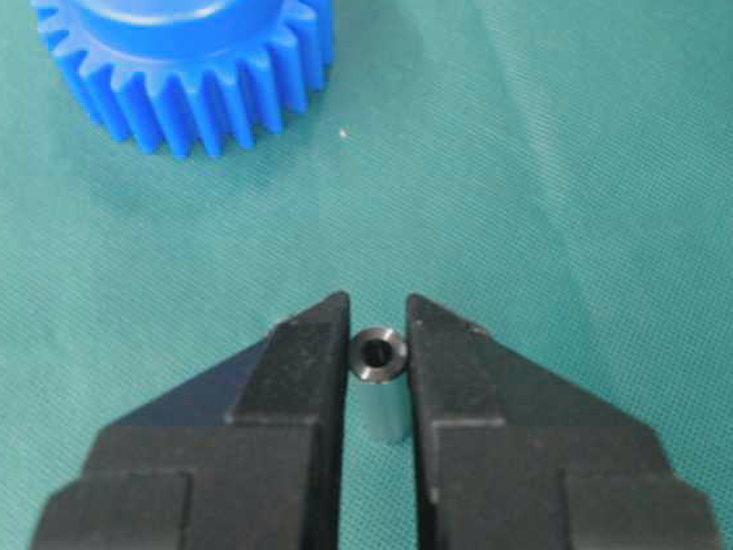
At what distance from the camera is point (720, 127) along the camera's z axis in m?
0.236

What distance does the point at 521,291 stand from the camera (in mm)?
215

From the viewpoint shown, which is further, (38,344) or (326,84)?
(326,84)

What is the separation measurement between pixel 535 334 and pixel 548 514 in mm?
133

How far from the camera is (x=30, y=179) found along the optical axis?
0.236 meters

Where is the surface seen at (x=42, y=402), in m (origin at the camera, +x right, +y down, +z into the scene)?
(-0.079, 0.031, 0.206)

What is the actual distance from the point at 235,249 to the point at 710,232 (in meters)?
0.125

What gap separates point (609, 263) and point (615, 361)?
0.088ft

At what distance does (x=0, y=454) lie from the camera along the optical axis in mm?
200

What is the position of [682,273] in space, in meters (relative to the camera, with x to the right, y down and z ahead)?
(0.081, -0.001, 0.215)

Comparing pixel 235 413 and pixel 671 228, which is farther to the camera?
pixel 671 228

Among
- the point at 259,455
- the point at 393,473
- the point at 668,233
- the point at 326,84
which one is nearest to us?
the point at 259,455

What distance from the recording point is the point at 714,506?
188 millimetres

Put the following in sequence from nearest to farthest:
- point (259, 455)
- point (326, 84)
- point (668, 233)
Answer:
point (259, 455) < point (668, 233) < point (326, 84)

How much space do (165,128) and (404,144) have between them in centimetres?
6.5

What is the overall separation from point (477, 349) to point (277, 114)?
0.429 feet

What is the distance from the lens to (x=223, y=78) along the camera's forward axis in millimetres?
212

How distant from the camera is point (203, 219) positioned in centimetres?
22.9

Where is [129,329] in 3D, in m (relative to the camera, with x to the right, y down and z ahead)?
(-0.060, 0.014, 0.214)

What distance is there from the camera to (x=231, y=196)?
232 mm

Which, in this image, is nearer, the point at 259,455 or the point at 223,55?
the point at 259,455

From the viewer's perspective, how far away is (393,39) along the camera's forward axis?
25.4 cm

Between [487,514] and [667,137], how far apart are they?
0.593 feet
